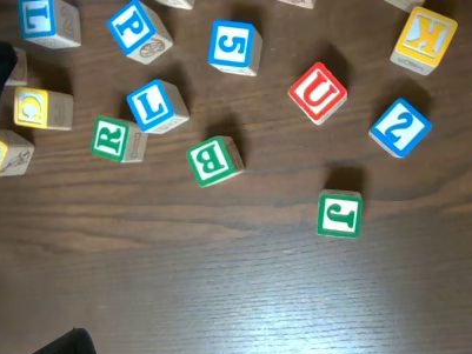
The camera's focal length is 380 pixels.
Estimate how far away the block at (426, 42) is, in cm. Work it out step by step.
True size ≈ 2.9 cm
Edge pixels: (403, 32), (445, 51)
Size in pixels = √((445 − 403)² + (51 − 32)²) = 46 px
Depth = focal length × true size / size in pixels = 380 × 2.9 / 46 = 24.0 cm
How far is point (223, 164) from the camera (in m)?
0.280
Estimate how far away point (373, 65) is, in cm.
28.1
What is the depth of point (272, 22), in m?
0.288
